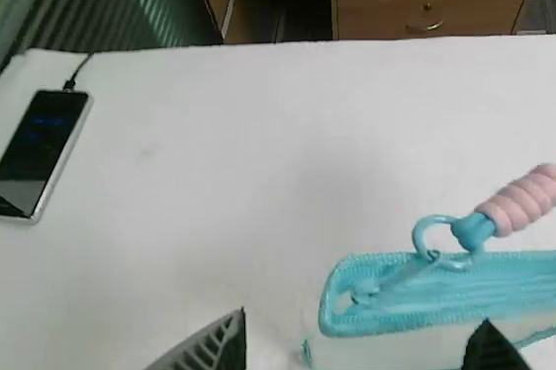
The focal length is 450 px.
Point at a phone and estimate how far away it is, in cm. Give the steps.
Location: (31, 154)
Edge pixels: (4, 216), (74, 83)
Size in the image = √((74 - 4)² + (216 - 83)²) = 150 px
Actual size ≈ 14.6 cm
Distance = focal length · actual size / size in the image = 450 · 14.6 / 150 = 43.8 cm
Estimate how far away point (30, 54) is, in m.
0.469
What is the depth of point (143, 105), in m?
0.434
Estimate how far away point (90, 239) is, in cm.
39.6
